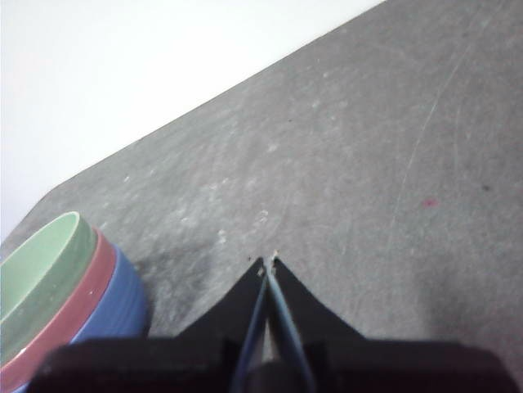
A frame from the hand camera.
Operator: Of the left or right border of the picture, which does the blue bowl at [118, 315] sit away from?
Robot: right
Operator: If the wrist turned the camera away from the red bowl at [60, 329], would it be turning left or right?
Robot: right
